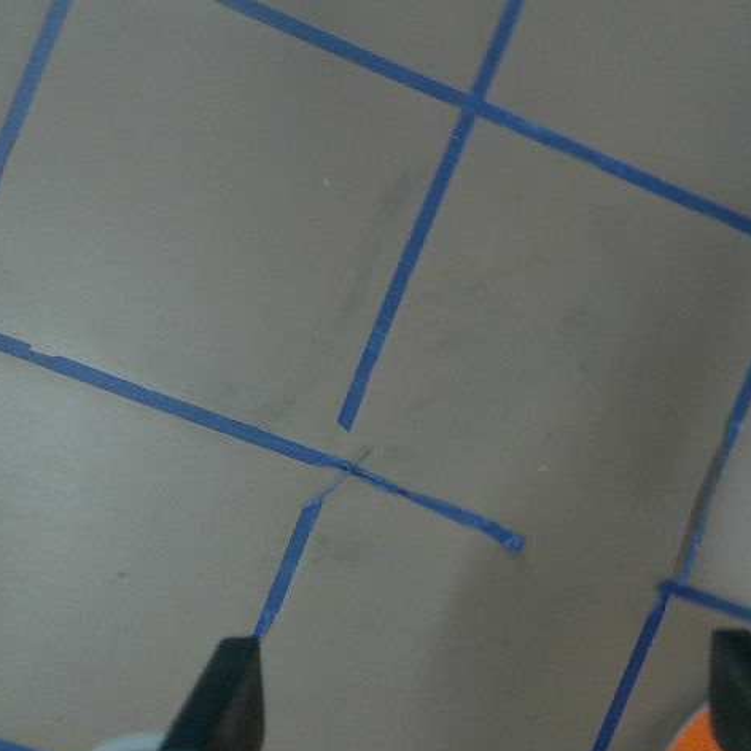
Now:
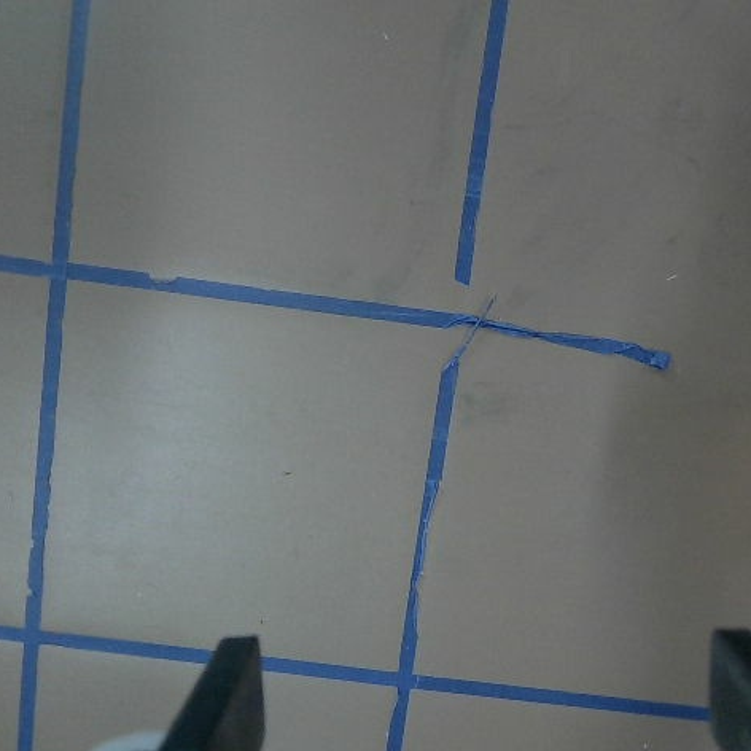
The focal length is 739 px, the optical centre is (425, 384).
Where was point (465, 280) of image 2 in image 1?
[347, 426]
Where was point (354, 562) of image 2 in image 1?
[170, 677]
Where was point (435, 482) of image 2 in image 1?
[271, 614]
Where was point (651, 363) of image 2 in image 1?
[506, 543]
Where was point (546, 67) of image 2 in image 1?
[469, 247]
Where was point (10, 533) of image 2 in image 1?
out of view
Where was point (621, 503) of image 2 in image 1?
[448, 672]
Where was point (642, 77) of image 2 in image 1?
[554, 278]
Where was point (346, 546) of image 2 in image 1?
[165, 660]
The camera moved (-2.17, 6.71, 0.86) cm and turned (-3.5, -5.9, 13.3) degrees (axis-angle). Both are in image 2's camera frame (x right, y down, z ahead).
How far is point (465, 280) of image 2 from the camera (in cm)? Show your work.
Same point in image 1: (347, 426)
Lens distortion: small
Corrected for the turn = (347, 426) rotated by (3.5, 5.9, -13.3) degrees = (429, 389)
Disparity in y = 389 − 280 = 109 px
Pixels from centre = 389 − 384 = 5 px
Depth = (focal length × move down − pixels from centre × move ahead) ÷ disparity = (739 × 6.71 − 5 × 0.86) ÷ 109 = (4958.69 − 4.3) ÷ 109 = 4954.39 ÷ 109 = 45.5 cm
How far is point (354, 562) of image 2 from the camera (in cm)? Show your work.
Same point in image 1: (170, 677)
Lens distortion: small
Corrected for the turn = (170, 677) rotated by (3.5, 5.9, -13.3) degrees = (322, 659)
Disparity in y = 659 − 562 = 97 px
Pixels from centre = 659 − 384 = 275 px
Depth = (focal length × move down − pixels from centre × move ahead) ÷ disparity = (739 × 6.71 − 275 × 0.86) ÷ 97 = (4958.69 − 236.5) ÷ 97 = 4722.19 ÷ 97 = 48.7 cm
